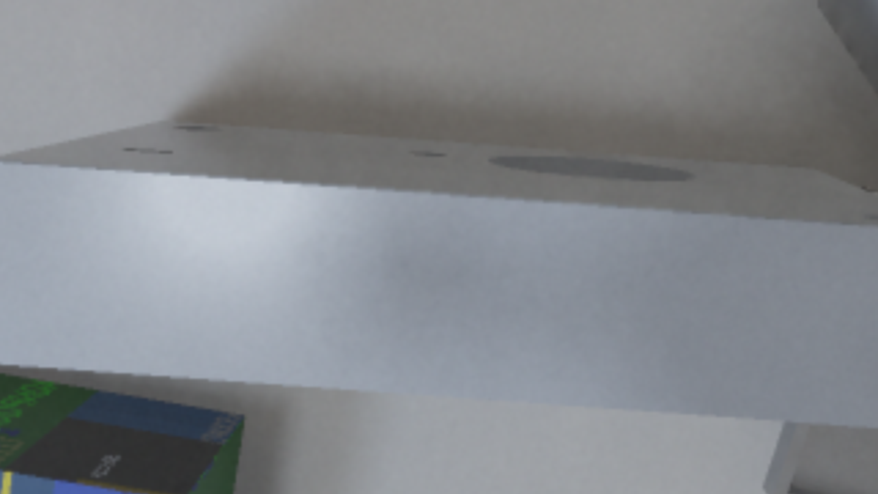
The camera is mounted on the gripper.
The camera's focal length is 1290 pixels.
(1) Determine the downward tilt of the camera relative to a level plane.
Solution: 80 degrees
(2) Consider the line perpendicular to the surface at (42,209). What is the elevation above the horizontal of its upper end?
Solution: 90 degrees
